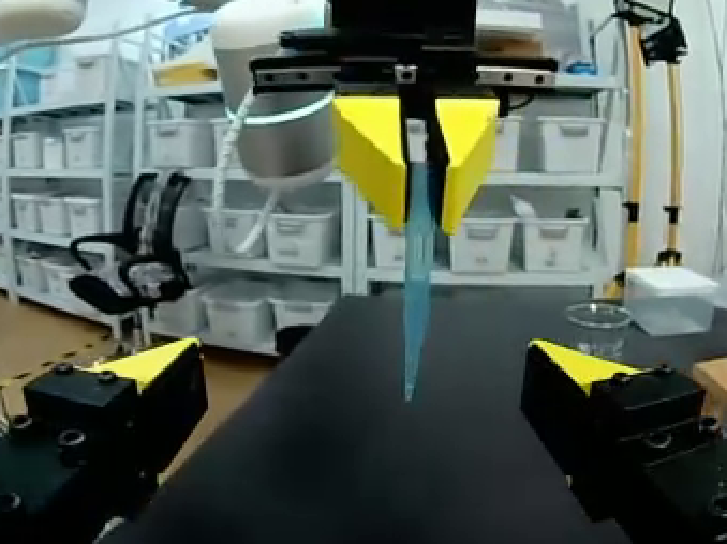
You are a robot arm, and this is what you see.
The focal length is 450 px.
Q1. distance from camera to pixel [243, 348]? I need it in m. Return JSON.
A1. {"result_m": 2.138}

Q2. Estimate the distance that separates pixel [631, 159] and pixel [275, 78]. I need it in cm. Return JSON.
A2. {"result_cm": 178.6}

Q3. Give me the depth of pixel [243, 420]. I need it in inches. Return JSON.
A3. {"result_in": 14.3}

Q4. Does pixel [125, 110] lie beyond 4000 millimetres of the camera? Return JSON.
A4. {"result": false}

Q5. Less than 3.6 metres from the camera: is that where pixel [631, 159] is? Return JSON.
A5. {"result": true}

